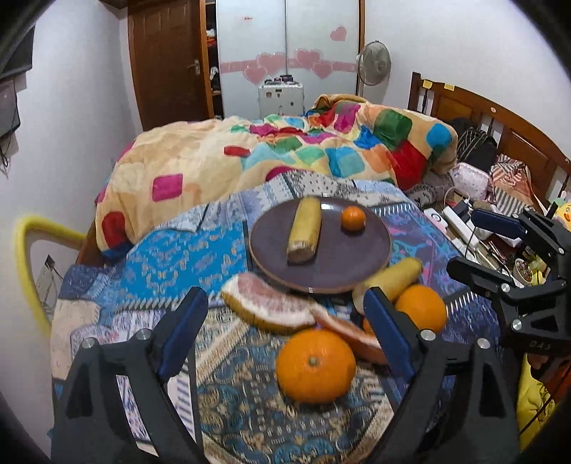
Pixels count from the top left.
viewer distance to the spot at pixel <343, 174> ... 59.6 cm
the bed @ <171, 167> distance from viewpoint ... 55.2 cm
straight-line distance the patterned cloth @ <221, 403> to the dark plate @ <342, 264> ... 21.5 cm
